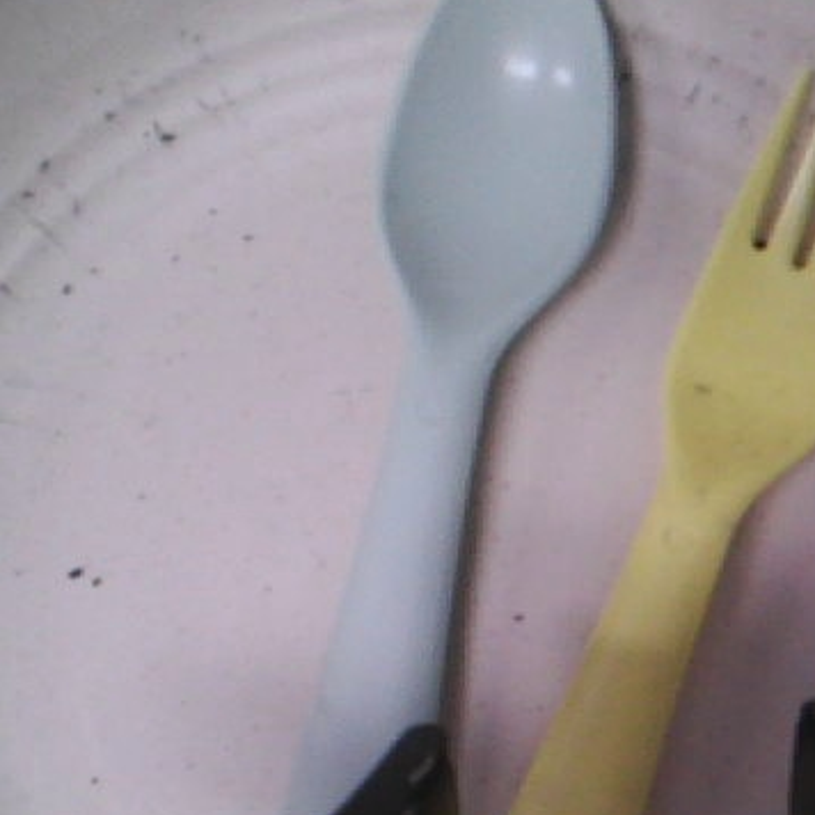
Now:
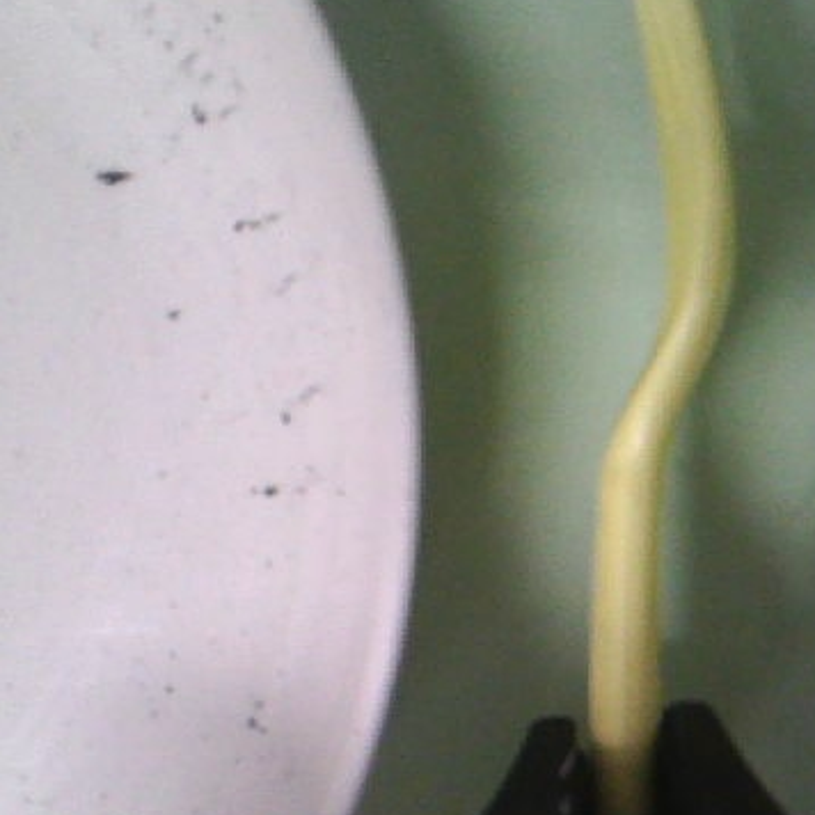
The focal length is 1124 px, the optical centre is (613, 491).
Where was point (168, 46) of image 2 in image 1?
out of view
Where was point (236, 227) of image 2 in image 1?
out of view
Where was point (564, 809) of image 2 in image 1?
on the gripper
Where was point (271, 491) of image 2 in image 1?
out of view
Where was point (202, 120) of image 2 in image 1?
out of view
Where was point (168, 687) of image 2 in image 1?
out of view
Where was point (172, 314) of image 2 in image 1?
out of view
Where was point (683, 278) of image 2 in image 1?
out of view
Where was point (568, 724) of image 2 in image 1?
on the gripper
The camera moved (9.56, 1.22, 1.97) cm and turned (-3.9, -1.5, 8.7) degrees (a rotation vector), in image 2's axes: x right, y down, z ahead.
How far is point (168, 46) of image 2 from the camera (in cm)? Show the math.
Same point in image 1: out of view, so can't triangulate
Estimated depth ~ 13.1 cm
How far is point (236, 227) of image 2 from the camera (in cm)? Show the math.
Same point in image 1: out of view, so can't triangulate
Estimated depth ~ 13.1 cm
